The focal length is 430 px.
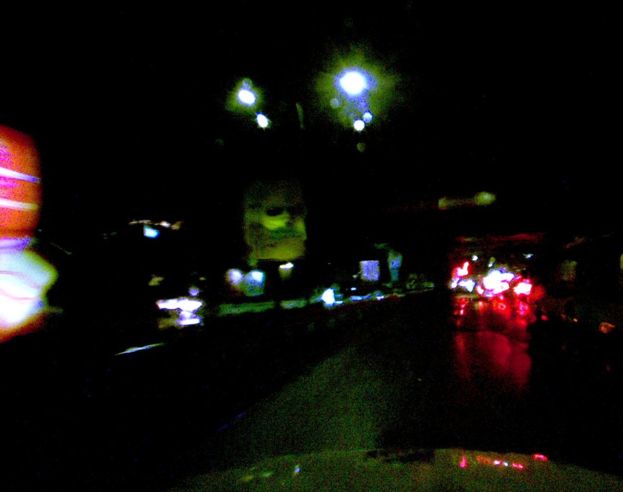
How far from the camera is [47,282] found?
859cm

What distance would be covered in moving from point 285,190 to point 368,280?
14818mm

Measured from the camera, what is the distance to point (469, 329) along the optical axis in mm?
14253

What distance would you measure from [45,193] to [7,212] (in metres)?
0.65

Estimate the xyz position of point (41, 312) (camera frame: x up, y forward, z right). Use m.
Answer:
(-1.18, 8.44, -4.50)

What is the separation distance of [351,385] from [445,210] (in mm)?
25686

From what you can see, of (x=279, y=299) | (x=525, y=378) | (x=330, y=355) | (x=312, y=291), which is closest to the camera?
(x=525, y=378)

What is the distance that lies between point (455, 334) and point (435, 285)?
39086mm

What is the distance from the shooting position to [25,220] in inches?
329

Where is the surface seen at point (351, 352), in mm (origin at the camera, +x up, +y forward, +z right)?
(-2498, 10169, 1003)

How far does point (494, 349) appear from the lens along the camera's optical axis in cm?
956

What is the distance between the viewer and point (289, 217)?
53.1ft

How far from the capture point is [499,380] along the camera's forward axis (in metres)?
6.50

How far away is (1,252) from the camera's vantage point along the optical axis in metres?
8.09

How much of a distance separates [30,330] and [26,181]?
246cm

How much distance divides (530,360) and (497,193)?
73.2 feet

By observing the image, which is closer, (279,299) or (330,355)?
(330,355)

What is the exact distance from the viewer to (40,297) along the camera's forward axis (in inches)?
329

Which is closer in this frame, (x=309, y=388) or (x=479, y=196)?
(x=309, y=388)

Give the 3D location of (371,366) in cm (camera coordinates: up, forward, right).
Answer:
(-233, 827, 122)

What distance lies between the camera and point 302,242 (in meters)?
16.0

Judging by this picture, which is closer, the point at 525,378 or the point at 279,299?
the point at 525,378

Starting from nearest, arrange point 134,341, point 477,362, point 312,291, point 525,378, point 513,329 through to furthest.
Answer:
point 525,378 < point 477,362 < point 134,341 < point 513,329 < point 312,291
